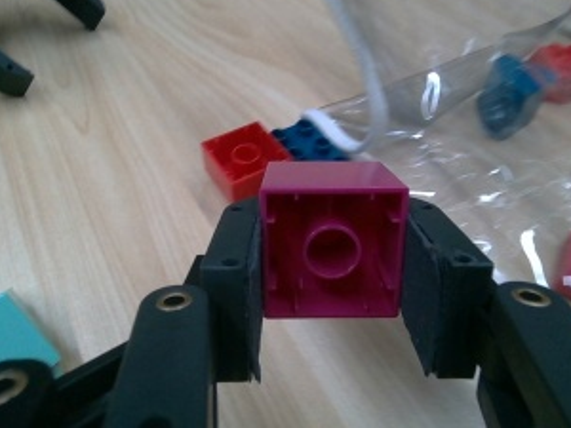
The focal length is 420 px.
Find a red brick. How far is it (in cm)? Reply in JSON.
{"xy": [242, 158], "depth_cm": 19.8}
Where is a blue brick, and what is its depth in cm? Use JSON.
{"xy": [311, 141], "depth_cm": 21.6}
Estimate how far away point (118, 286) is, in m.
0.170
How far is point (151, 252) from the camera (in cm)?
18.1
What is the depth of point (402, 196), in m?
0.090
